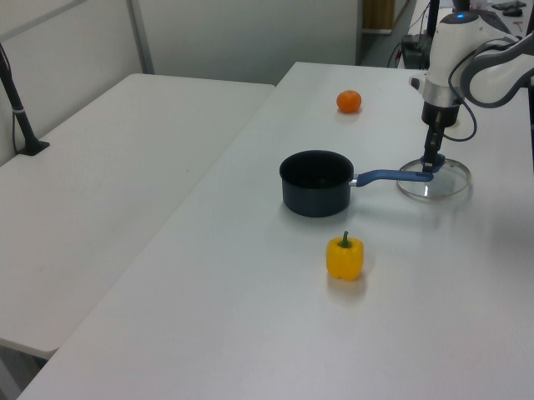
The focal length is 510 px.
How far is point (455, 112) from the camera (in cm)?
109.1
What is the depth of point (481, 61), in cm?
91.6
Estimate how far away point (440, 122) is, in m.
1.101
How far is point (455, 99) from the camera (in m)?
1.057
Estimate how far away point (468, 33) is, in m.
0.970
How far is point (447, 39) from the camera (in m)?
0.985
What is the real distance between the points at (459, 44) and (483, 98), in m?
0.127
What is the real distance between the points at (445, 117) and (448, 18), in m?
0.206
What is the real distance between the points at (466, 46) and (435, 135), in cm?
20.9
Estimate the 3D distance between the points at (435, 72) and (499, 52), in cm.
14.8
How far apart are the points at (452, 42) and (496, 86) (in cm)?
13.5
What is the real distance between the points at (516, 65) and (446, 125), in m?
0.234
